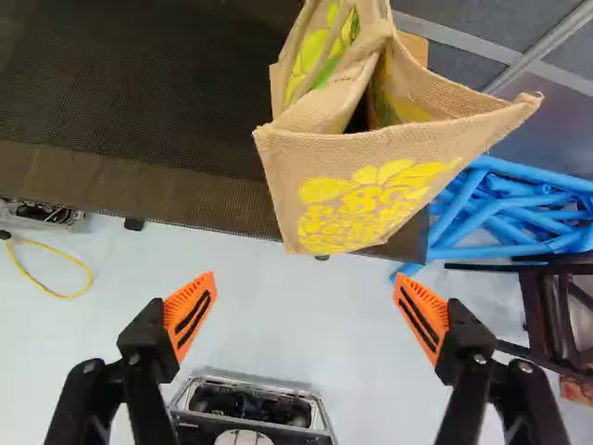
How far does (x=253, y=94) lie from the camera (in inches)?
19.81

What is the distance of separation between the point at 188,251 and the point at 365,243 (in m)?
0.924

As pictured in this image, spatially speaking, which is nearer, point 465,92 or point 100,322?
point 465,92

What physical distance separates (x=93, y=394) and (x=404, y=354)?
1.276 m

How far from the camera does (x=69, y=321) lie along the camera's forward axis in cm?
93.1

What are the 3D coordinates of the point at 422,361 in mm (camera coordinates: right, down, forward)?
(581, 652, 1089)

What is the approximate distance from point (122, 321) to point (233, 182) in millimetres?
972

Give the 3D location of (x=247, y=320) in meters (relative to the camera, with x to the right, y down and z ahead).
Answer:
(-0.270, 0.420, 1.026)

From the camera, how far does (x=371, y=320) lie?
1.093 metres

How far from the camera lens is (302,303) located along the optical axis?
106.7 centimetres

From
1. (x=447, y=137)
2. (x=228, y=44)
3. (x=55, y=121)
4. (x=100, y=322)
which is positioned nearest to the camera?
(x=447, y=137)

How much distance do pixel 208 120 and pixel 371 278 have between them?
97.7cm

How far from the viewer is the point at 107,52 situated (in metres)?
0.483

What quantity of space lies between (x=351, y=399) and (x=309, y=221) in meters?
1.108

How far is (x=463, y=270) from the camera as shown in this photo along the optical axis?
1.086 m

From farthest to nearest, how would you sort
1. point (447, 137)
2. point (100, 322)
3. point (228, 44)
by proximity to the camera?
point (100, 322), point (228, 44), point (447, 137)

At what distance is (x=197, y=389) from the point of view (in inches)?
35.71

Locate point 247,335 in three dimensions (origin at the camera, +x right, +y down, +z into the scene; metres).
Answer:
(-0.267, 0.484, 1.015)

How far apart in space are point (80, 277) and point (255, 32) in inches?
47.57

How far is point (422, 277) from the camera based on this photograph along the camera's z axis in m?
1.178

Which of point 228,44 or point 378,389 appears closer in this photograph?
point 228,44

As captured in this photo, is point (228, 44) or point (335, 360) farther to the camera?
point (335, 360)

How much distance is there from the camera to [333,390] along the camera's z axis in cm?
101.5
